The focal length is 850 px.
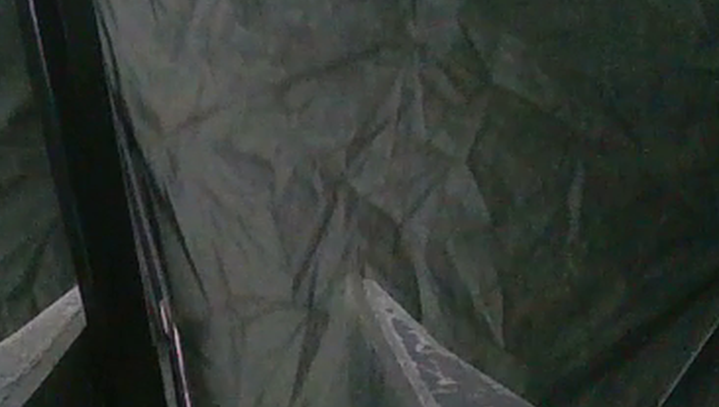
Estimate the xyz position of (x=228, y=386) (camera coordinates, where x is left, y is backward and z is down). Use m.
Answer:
(0.061, -0.386, 0.084)

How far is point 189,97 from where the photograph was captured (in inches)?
17.96

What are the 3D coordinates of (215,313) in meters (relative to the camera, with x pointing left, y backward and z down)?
(0.070, -0.401, 0.052)

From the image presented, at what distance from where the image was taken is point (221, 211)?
0.424m

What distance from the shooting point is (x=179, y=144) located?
0.442 meters

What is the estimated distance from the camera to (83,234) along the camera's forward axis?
0.099 metres

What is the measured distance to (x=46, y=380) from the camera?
0.094 meters

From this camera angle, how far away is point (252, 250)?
0.415 metres

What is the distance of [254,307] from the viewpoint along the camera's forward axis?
40.2 centimetres

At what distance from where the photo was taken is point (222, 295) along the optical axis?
0.404m

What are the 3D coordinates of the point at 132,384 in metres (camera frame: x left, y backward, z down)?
(0.030, -0.109, 0.024)

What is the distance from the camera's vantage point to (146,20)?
481mm
